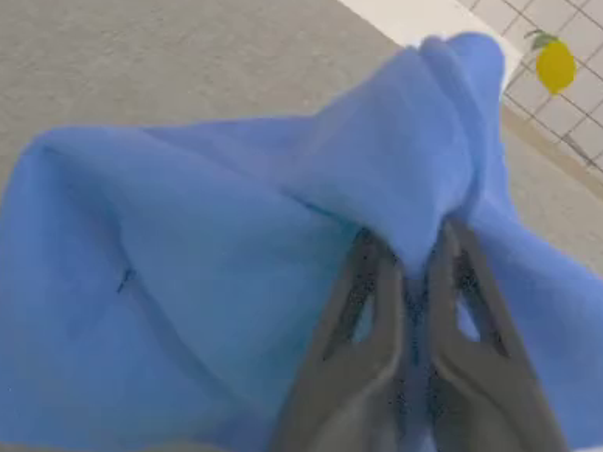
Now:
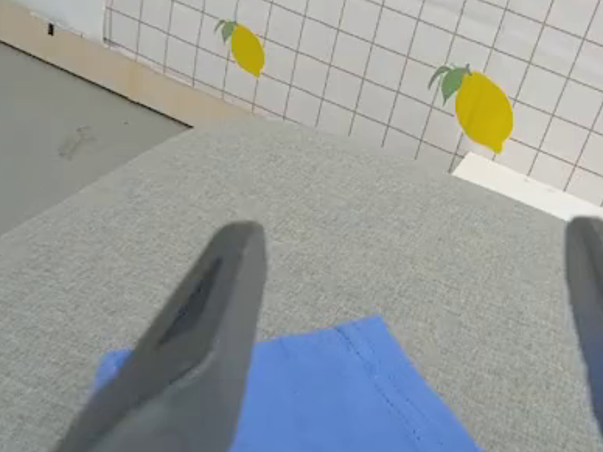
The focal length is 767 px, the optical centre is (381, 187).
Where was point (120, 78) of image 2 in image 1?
out of view
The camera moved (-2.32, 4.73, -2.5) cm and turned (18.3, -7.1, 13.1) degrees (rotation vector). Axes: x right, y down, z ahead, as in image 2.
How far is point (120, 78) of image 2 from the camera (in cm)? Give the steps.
Match in image 1: out of view, so can't triangulate
Estimated depth ~ 113.9 cm
